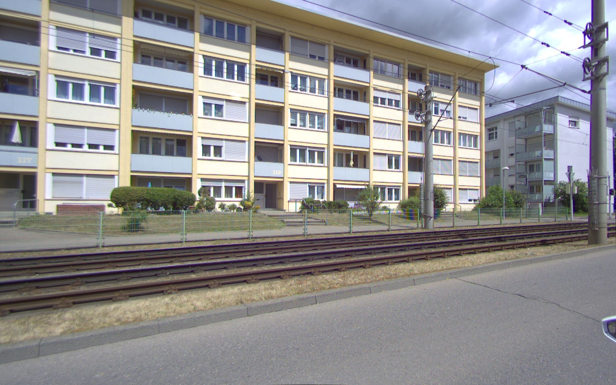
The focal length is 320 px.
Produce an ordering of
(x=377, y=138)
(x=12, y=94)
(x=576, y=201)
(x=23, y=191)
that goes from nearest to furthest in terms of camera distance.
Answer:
(x=12, y=94) < (x=23, y=191) < (x=377, y=138) < (x=576, y=201)

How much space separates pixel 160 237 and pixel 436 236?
11306 millimetres

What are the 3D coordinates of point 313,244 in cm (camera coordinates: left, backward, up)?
(-12, -1072, -161)

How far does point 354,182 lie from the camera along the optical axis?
86.8ft

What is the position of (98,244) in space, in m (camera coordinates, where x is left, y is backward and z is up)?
(6.72, -10.02, -1.50)

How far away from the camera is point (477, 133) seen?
106 feet

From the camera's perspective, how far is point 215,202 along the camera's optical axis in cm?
2107

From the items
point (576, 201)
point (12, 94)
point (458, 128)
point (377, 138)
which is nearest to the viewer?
point (12, 94)

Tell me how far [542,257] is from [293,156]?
1824 centimetres

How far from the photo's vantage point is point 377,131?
1061 inches

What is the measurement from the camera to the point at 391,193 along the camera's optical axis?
90.4 ft

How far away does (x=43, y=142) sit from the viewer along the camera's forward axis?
17049 mm

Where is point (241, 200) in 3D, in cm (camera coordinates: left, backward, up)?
(443, -2020, -31)

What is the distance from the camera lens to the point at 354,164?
91.5 ft

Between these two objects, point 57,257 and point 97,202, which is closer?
point 57,257

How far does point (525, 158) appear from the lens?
141ft

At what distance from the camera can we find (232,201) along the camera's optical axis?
798 inches

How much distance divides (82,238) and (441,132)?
29057mm

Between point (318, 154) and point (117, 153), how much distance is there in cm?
1355

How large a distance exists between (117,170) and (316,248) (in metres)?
14.4

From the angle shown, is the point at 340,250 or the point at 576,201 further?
the point at 576,201

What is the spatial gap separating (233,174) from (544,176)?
128 ft

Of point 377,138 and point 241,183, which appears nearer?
point 241,183
